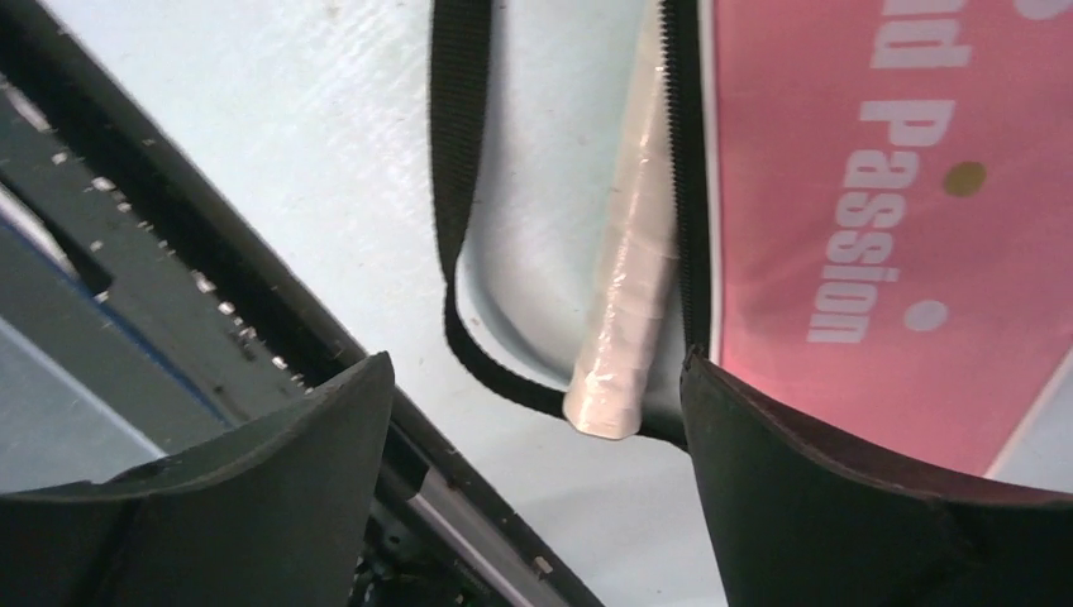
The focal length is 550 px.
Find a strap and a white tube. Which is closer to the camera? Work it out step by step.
Strap: pixel (471, 53), depth ≈ 16.9 cm
White tube: pixel (605, 392), depth ≈ 20.6 cm
Comparison: 16.9 < 20.6
Closer to the camera: strap
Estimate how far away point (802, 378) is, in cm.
19.6
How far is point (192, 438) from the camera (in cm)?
29.2
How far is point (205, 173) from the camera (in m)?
0.210
